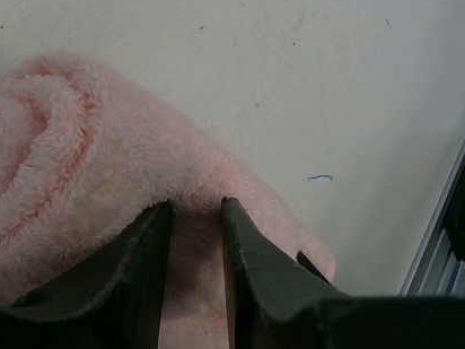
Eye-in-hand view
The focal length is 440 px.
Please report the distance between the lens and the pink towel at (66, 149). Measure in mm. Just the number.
117
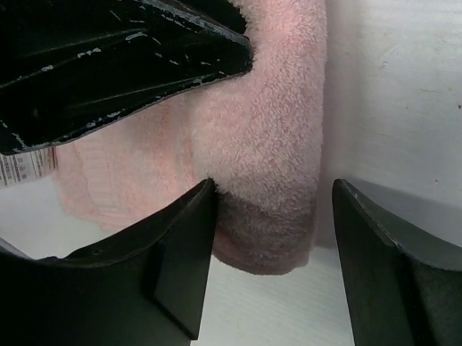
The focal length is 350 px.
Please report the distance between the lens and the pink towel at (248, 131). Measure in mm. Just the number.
124
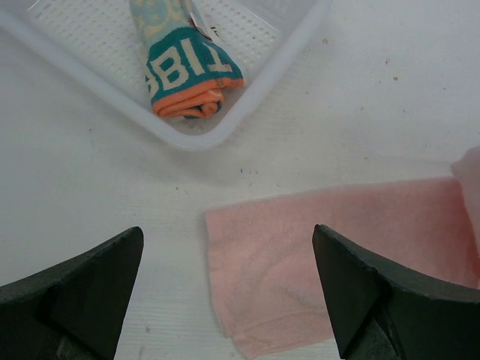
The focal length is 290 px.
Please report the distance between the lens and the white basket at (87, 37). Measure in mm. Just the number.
361
